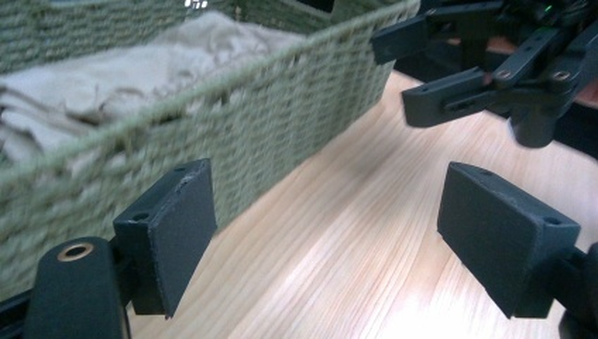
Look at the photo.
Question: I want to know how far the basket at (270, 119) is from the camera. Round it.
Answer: It's 19 centimeters away.

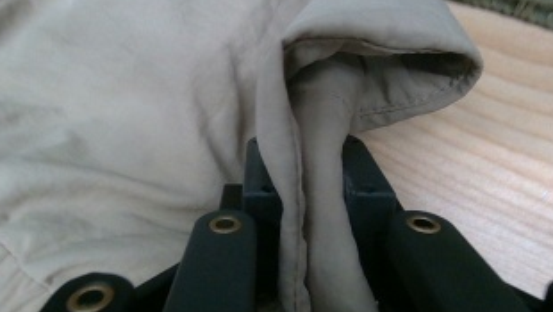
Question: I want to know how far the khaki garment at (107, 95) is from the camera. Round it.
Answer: It's 11 centimeters away.

